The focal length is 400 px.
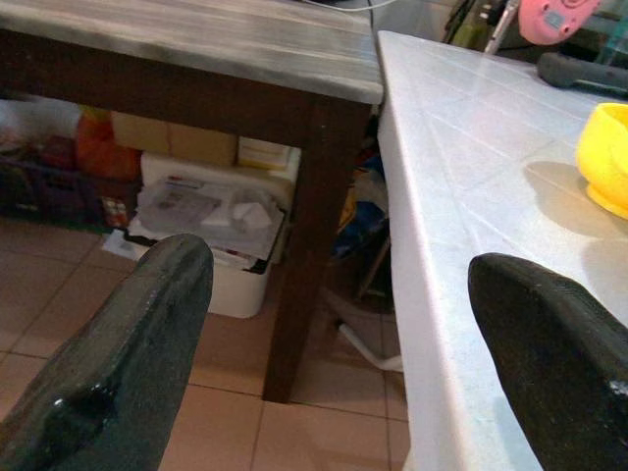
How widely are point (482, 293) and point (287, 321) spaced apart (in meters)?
0.62

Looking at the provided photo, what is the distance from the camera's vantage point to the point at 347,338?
3.275 ft

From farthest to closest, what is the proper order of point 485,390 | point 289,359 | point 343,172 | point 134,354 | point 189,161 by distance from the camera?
point 189,161, point 289,359, point 343,172, point 485,390, point 134,354

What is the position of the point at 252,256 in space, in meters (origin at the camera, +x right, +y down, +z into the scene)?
(-0.137, 0.045, 0.836)

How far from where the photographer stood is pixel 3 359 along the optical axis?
83.5 cm

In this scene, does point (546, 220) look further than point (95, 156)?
No

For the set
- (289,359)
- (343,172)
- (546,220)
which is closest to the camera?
(546,220)

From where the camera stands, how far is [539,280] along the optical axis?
0.08 metres

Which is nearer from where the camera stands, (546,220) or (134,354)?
(134,354)

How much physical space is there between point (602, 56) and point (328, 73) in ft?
1.73

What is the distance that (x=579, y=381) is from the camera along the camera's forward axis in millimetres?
64

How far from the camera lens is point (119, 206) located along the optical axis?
1.09 m

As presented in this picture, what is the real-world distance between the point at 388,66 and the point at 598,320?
1.575 ft

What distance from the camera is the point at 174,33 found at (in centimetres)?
41.2

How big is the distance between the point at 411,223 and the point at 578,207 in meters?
0.14

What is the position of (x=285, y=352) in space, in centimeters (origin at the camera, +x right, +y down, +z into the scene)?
(-6.3, 22.0, 75.0)

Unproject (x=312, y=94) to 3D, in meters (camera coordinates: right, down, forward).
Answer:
(-0.006, -0.145, 0.415)

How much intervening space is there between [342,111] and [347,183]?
9.7 cm

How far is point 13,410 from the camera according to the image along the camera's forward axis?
0.06 m

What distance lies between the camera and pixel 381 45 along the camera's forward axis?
58.0cm

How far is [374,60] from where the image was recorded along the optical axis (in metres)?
0.49

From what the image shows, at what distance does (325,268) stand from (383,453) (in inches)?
18.82

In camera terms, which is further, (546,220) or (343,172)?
(343,172)
